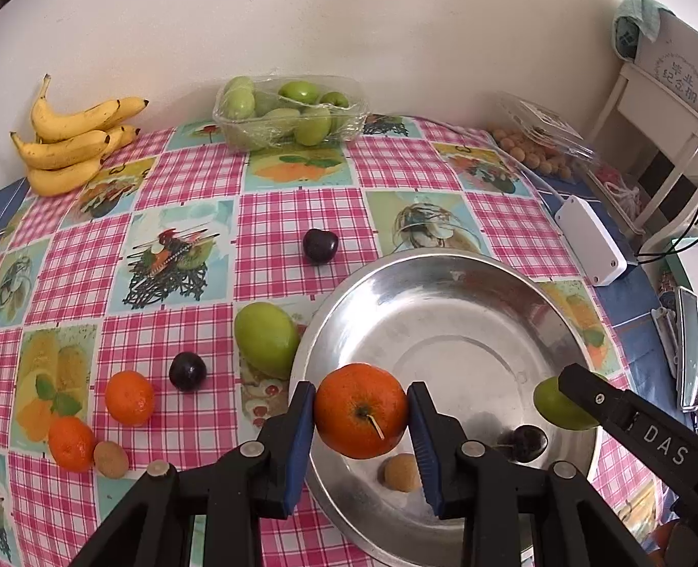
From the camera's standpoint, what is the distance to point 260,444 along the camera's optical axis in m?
0.077

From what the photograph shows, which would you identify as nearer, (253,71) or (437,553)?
(437,553)

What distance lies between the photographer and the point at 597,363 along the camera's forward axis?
0.231 metres

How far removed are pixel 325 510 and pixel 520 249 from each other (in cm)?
30.7

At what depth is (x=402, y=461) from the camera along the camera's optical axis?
16.5 cm

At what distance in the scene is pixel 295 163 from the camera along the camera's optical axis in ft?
1.091

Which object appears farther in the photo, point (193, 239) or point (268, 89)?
point (268, 89)

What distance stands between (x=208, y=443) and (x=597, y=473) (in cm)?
31.0

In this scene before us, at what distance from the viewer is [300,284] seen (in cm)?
24.6

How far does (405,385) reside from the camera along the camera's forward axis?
0.678 ft

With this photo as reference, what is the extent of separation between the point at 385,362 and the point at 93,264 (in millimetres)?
289

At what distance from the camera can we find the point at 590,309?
0.269 meters

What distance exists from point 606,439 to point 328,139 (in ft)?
1.424

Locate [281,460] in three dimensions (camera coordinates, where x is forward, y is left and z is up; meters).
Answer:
(0.073, 0.018, -0.047)

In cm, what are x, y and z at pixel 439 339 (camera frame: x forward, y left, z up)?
(23.1, -6.9, -4.2)

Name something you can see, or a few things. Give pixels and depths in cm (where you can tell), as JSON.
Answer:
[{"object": "white panel", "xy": [673, 69]}, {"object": "dark cherry", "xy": [188, 371], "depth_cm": 17.6}, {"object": "tangerine", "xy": [359, 409], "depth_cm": 10.3}, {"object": "white box", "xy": [591, 241], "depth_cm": 29.2}, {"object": "steel bowl", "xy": [462, 317], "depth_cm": 24.2}, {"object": "small tan longan", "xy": [399, 473], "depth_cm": 15.9}]

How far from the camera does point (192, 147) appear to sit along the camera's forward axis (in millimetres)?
351

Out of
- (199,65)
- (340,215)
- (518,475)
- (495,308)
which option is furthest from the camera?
(199,65)
